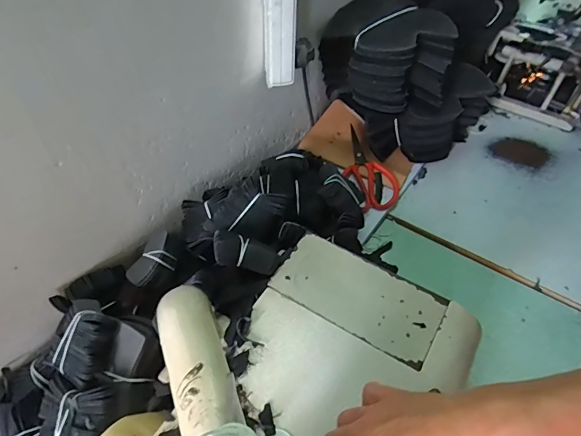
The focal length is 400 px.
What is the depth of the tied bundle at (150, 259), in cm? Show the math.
Edges: (174, 236), (139, 287)
True span across the view ≈ 7.6 cm
Span in the image = sqrt((174 - 139)^2 + (287 - 236)^2) = 62 px
Distance = focal length * true span / span in the image = 400 * 7.6 / 62 = 49.0 cm
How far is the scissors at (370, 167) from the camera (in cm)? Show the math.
Edges: (350, 123), (394, 205)
True span across the view ≈ 16.8 cm
Span in the image = sqrt((394 - 350)^2 + (205 - 123)^2) = 93 px
Distance = focal length * true span / span in the image = 400 * 16.8 / 93 = 72.3 cm
